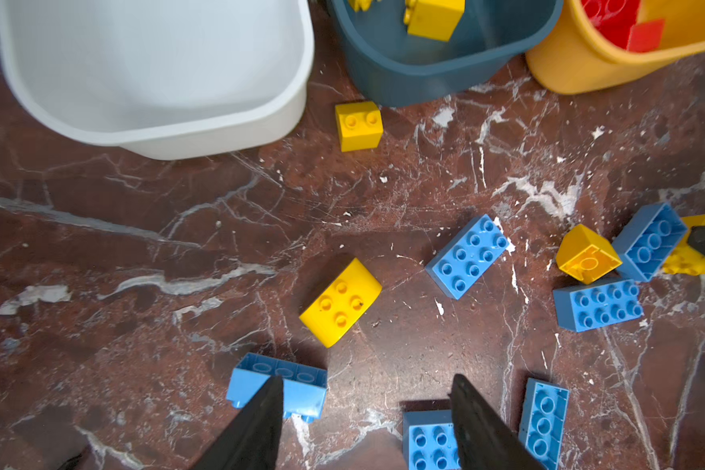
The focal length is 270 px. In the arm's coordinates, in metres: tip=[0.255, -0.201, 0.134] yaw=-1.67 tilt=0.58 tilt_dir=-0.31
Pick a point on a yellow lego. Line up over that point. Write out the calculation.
Yellow lego: pixel (350, 295)
Spot straight below the gripper: (343, 328)
Error right in the image ≈ 0.005 m
Error up in the image ≈ 0.022 m
Image right, in the arm's axes = (cos(yaw), sin(yaw)) = (cos(-1.67), sin(-1.67)) = (-0.099, -0.995)
Image up, in the arm's axes = (-sin(yaw), cos(yaw)) = (0.995, -0.099)
Move = error right × image right + error up × image up = 0.005 × (-0.099, -0.995) + 0.022 × (0.995, -0.099) = (0.021, -0.007) m
Goal = tip + move = (0.255, -0.201) + (0.021, -0.007) = (0.276, -0.208) m
Distance to move = √(0.021² + (-0.007)²) = 0.022 m
Lined up before moving (within 0.02 m)? 0.022 ≥ 0.02, so no
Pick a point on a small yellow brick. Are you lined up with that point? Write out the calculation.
Small yellow brick: pixel (358, 117)
Spot straight below the gripper: (343, 328)
Error right in the image ≈ 0.009 m
Error up in the image ≈ 0.147 m
Image right, in the arm's axes = (cos(yaw), sin(yaw)) = (cos(-1.67), sin(-1.67)) = (-0.099, -0.995)
Image up, in the arm's axes = (-sin(yaw), cos(yaw)) = (0.995, -0.099)
Move = error right × image right + error up × image up = 0.009 × (-0.099, -0.995) + 0.147 × (0.995, -0.099) = (0.145, -0.024) m
Goal = tip + move = (0.255, -0.201) + (0.145, -0.024) = (0.400, -0.225) m
Distance to move = √(0.145² + (-0.024)²) = 0.147 m
Lined up (within 0.02 m)? 0.147 ≥ 0.02, so no
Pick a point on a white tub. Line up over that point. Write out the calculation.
White tub: pixel (166, 78)
Spot straight below the gripper: (343, 328)
Error right in the image ≈ -0.141 m
Error up in the image ≈ 0.180 m
Image right, in the arm's axes = (cos(yaw), sin(yaw)) = (cos(-1.67), sin(-1.67)) = (-0.099, -0.995)
Image up, in the arm's axes = (-sin(yaw), cos(yaw)) = (0.995, -0.099)
Move = error right × image right + error up × image up = -0.141 × (-0.099, -0.995) + 0.180 × (0.995, -0.099) = (0.193, 0.122) m
Goal = tip + move = (0.255, -0.201) + (0.193, 0.122) = (0.448, -0.079) m
Distance to move = √(0.193² + 0.122²) = 0.228 m
Lined up before moving (within 0.02 m)? 0.228 ≥ 0.02, so no
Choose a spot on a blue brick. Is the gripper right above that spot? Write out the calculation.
Blue brick: pixel (478, 245)
Spot straight below the gripper: (343, 328)
Error right in the image ≈ 0.105 m
Error up in the image ≈ 0.058 m
Image right, in the arm's axes = (cos(yaw), sin(yaw)) = (cos(-1.67), sin(-1.67)) = (-0.099, -0.995)
Image up, in the arm's axes = (-sin(yaw), cos(yaw)) = (0.995, -0.099)
Move = error right × image right + error up × image up = 0.105 × (-0.099, -0.995) + 0.058 × (0.995, -0.099) = (0.047, -0.110) m
Goal = tip + move = (0.255, -0.201) + (0.047, -0.110) = (0.302, -0.311) m
Distance to move = √(0.047² + (-0.110)²) = 0.120 m
Lined up (within 0.02 m)? 0.120 ≥ 0.02, so no
